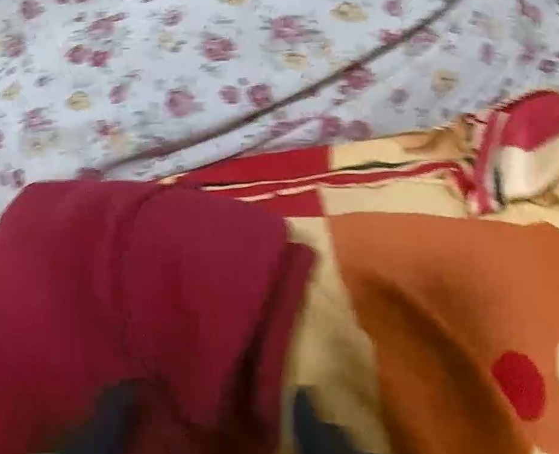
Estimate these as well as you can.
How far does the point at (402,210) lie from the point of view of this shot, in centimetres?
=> roughly 24.0cm
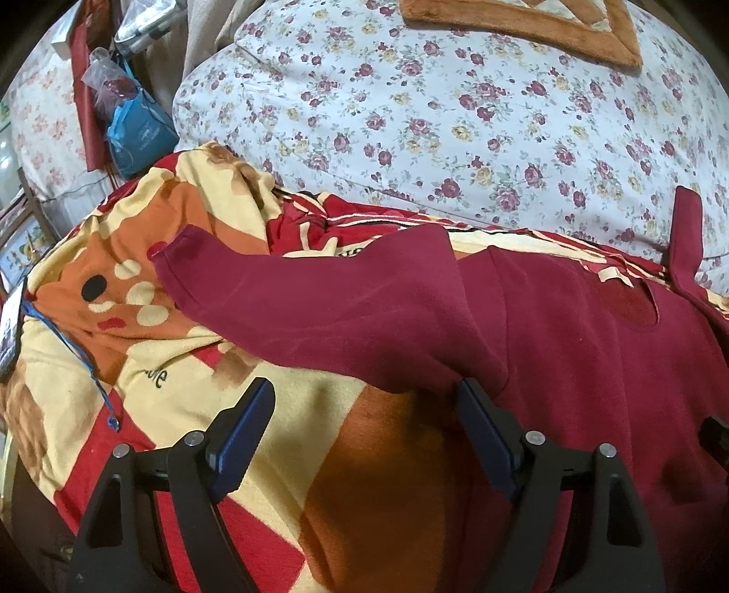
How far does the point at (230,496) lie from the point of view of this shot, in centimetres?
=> roughly 11.0cm
